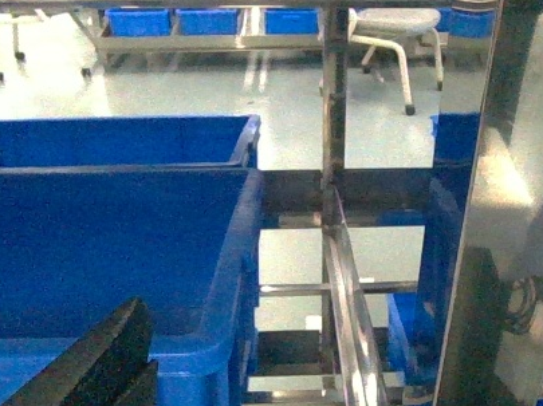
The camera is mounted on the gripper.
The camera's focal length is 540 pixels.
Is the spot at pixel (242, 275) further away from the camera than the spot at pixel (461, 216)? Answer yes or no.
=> Yes.
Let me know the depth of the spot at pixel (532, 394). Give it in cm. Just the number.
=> 17.2
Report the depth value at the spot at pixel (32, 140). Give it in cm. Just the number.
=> 99.0
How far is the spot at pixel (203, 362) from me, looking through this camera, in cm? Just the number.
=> 28.5
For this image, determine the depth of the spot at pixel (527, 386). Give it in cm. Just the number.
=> 17.0
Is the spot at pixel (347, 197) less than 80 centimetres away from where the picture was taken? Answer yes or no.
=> No.
